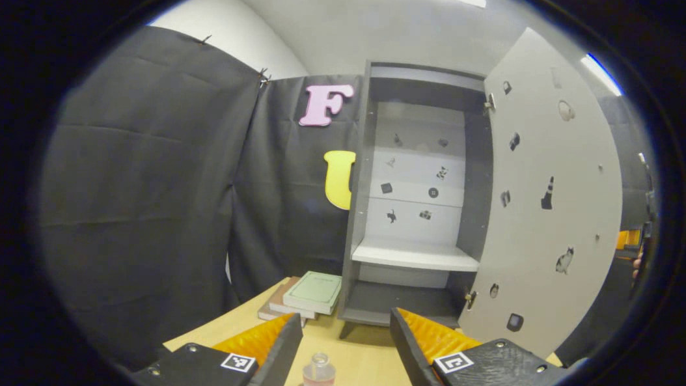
Compute the norm of the vector from the grey cabinet at (416, 256) to pixel (217, 224). [centimeters] Number only.
105.1
Compute the norm of the vector from pixel (281, 120) to pixel (267, 176). [centimeters] Number only.
44.2
Compute the norm of the vector from pixel (469, 268) to pixel (285, 260). [centimeters] Number only.
98.6
Compute the norm of the vector from pixel (463, 324) to pixel (402, 82). [centimeters] Number only.
90.5
Depth of the grey cabinet at (416, 256) from the viewer? [centimeters] Number only.
58.3
